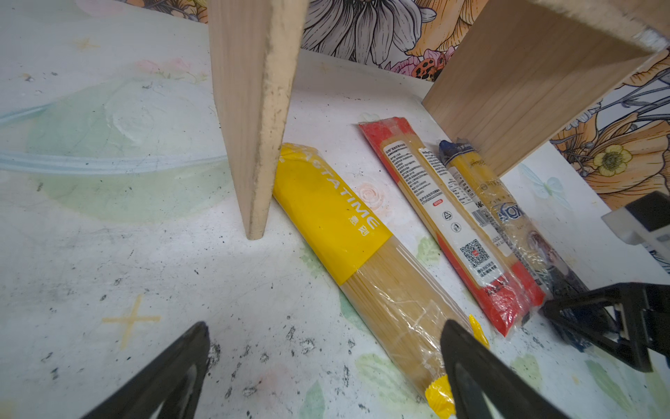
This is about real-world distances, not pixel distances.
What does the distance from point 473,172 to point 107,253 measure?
421mm

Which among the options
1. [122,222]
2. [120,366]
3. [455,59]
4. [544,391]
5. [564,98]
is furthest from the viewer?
[455,59]

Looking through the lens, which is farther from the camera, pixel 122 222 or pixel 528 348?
pixel 528 348

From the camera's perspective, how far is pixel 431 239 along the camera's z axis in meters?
0.289

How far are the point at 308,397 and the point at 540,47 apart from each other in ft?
1.484

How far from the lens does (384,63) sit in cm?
53.6

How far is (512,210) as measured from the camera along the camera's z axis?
0.316m

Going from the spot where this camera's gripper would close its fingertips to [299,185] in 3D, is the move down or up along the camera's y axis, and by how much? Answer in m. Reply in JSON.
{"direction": "up", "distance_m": 0.066}

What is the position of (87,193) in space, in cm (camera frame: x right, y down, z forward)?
(-20.1, -0.6, 19.7)

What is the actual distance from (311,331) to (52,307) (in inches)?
6.87

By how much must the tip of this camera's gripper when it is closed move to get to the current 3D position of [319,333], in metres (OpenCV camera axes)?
(-0.006, 0.050, 0.100)

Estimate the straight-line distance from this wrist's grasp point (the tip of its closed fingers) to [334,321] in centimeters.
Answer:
11.8

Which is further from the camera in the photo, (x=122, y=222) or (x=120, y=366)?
(x=122, y=222)

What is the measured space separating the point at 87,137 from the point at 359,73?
421 millimetres

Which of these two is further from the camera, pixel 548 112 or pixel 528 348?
pixel 548 112

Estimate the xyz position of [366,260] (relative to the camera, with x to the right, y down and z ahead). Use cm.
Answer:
(3.4, 4.8, 20.6)

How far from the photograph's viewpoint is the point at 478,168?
13.75 inches

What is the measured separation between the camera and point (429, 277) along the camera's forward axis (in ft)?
0.721

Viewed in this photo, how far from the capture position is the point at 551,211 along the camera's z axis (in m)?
0.410

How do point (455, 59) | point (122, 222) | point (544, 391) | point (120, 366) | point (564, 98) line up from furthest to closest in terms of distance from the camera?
1. point (455, 59)
2. point (564, 98)
3. point (544, 391)
4. point (122, 222)
5. point (120, 366)

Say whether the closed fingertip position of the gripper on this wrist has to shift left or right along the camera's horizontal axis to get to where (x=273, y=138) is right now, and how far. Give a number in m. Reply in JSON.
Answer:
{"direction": "left", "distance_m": 0.028}

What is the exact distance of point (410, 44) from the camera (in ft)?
1.675

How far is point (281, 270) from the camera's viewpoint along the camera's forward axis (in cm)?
21.2

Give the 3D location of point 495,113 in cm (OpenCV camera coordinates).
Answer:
(26.0, -12.8, 36.3)

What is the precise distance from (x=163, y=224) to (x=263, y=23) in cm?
18.1

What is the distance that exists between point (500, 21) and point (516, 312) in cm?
36.8

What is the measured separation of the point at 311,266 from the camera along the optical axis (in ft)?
0.729
